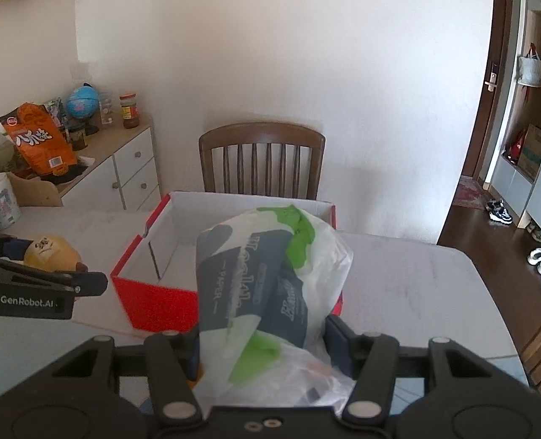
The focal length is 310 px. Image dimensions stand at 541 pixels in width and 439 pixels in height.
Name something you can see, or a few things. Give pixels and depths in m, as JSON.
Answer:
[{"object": "tissue pack", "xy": [267, 288], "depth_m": 0.104}]

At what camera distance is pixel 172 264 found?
0.52 metres

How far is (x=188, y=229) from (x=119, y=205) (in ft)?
2.38

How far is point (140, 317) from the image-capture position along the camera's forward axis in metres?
0.38

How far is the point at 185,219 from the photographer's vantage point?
1.669 ft

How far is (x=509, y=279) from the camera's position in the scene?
5.022ft

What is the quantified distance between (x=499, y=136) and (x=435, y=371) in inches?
121.94

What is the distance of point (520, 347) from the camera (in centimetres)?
112.8

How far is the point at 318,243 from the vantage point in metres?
0.13

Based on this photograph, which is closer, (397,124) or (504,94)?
(397,124)

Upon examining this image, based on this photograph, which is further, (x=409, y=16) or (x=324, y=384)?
(x=409, y=16)

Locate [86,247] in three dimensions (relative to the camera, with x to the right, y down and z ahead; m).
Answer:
(-0.377, 0.049, 0.564)

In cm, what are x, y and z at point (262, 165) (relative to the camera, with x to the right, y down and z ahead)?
(-3.0, -20.4, 117.9)

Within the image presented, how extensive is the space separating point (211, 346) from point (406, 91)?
43.73 inches

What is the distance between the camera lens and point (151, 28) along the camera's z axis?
3.193 feet

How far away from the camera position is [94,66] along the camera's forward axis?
3.546 ft

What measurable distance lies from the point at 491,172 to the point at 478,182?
17.6cm

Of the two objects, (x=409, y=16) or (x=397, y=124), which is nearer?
(x=409, y=16)
